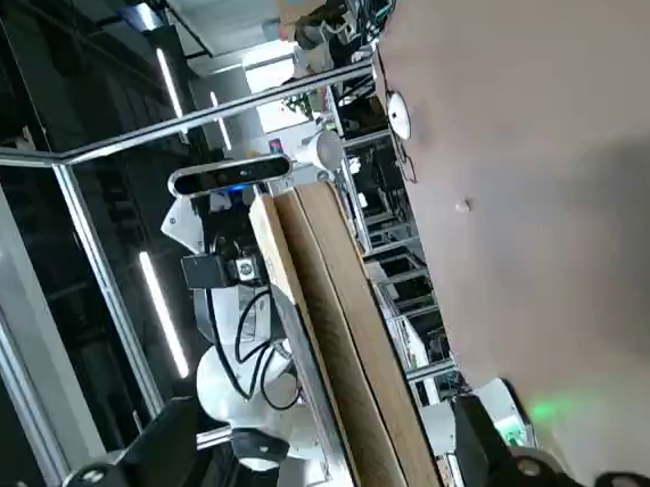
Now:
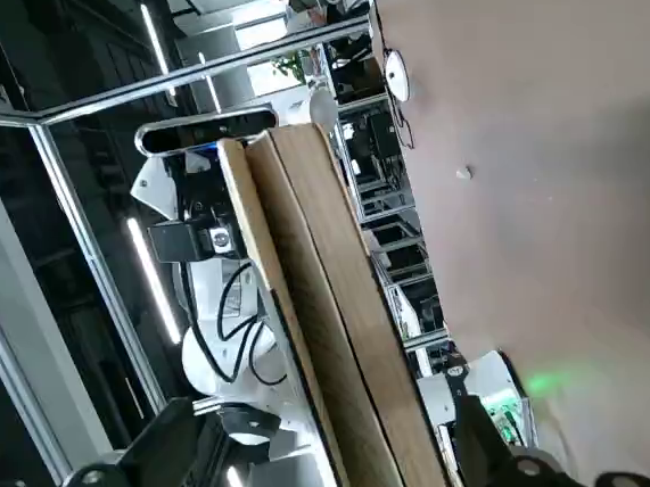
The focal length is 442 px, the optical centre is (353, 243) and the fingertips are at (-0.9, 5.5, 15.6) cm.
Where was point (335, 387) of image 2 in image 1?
[345, 388]
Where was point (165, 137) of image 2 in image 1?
[194, 181]
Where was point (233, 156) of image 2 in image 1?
[269, 208]
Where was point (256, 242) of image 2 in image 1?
[284, 269]
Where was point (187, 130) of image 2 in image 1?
[211, 174]
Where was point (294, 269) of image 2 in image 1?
[311, 289]
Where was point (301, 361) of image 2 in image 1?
[318, 361]
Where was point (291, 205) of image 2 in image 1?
[311, 242]
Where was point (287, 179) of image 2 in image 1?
[308, 223]
